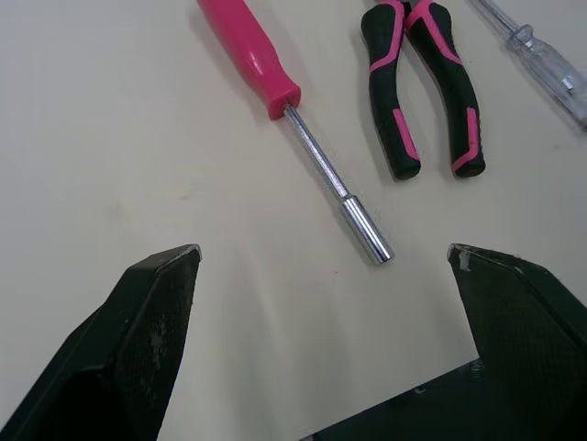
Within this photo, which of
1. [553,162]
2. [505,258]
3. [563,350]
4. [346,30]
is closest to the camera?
[563,350]

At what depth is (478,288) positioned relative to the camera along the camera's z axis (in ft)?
0.287

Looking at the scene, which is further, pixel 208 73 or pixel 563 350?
pixel 208 73

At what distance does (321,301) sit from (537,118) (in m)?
0.150

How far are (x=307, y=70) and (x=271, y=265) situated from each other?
107 mm

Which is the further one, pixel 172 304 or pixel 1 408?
pixel 1 408

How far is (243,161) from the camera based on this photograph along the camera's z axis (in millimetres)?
177

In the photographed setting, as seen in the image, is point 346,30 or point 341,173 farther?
point 346,30

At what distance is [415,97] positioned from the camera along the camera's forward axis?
190 mm

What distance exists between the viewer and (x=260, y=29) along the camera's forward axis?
0.588 ft

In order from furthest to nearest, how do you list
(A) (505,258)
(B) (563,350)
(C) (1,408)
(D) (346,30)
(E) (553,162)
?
1. (D) (346,30)
2. (E) (553,162)
3. (C) (1,408)
4. (A) (505,258)
5. (B) (563,350)

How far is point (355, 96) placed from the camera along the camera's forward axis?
190 mm

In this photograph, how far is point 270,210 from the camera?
16.9 cm

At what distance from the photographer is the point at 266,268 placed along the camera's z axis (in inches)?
6.32

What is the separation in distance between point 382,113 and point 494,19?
0.103 metres

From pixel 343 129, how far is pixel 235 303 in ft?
0.329

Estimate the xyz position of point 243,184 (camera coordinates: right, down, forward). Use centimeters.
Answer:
(-2.5, -1.8, 17.3)

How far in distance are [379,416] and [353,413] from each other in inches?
0.41

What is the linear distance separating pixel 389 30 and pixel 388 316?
0.463 ft

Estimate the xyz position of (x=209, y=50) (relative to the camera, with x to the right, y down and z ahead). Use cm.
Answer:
(-4.8, -9.3, 19.6)

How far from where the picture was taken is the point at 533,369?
67 millimetres

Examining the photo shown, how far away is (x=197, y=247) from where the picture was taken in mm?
103

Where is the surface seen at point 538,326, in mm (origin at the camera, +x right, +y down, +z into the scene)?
(45, 19, 66)
